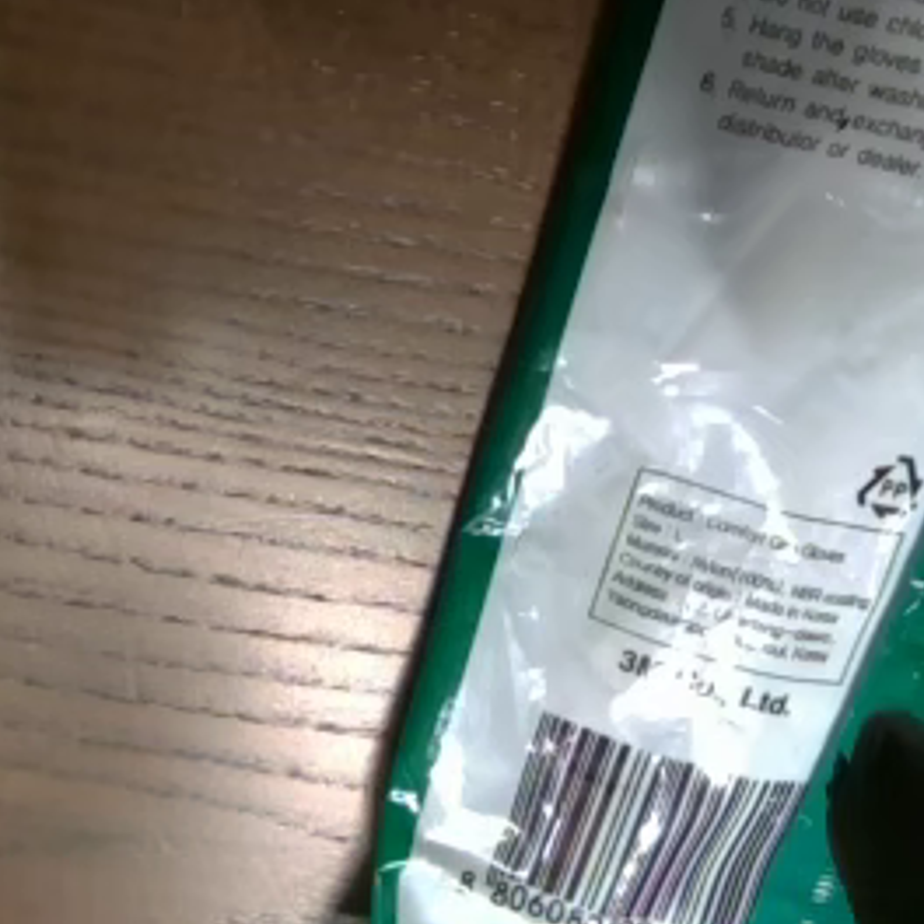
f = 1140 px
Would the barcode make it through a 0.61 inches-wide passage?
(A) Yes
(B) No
(B) No
